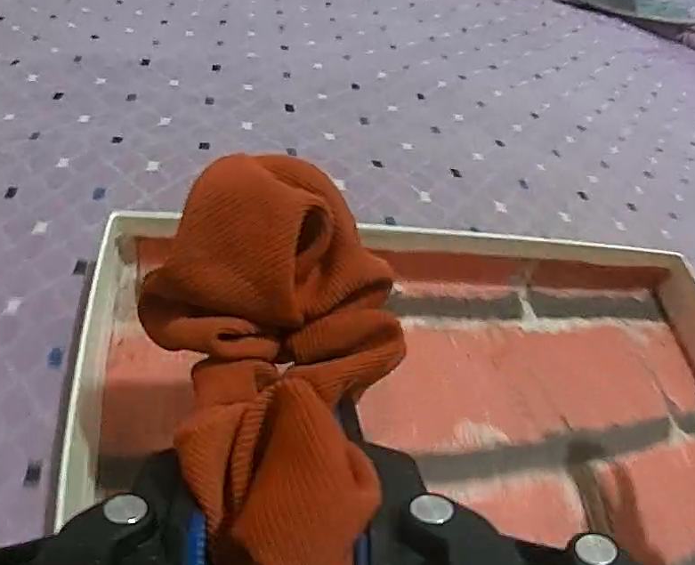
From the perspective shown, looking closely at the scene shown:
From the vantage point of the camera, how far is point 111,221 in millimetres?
212

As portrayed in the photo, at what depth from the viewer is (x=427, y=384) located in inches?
9.42

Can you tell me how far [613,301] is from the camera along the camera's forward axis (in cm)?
31.0

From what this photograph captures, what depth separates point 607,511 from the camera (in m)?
0.215

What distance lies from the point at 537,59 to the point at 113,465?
1.927ft

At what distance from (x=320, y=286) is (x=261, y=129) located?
0.249 metres

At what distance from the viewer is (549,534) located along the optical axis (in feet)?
0.666

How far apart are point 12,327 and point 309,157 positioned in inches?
7.79

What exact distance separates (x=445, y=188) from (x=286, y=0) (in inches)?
12.46

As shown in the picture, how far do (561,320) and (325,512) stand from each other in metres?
0.247

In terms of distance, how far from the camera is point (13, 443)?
0.566 ft

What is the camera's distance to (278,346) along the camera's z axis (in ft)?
0.364

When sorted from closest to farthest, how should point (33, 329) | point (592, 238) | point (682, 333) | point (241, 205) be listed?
1. point (241, 205)
2. point (33, 329)
3. point (682, 333)
4. point (592, 238)

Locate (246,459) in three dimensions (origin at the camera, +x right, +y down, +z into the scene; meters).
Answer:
(-0.015, 0.028, 0.081)

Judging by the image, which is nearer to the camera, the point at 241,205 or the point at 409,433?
the point at 241,205

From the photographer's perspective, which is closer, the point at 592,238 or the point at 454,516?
the point at 454,516

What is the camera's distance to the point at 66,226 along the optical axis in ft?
0.813

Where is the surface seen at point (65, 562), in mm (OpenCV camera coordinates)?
(-35, 37, 57)

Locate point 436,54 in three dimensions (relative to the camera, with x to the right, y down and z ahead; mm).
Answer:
(90, -217, 493)

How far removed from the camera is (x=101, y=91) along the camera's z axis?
0.332 meters

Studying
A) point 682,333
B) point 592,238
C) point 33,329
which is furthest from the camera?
point 592,238

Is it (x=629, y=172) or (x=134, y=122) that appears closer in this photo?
(x=134, y=122)

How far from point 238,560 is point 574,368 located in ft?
0.757
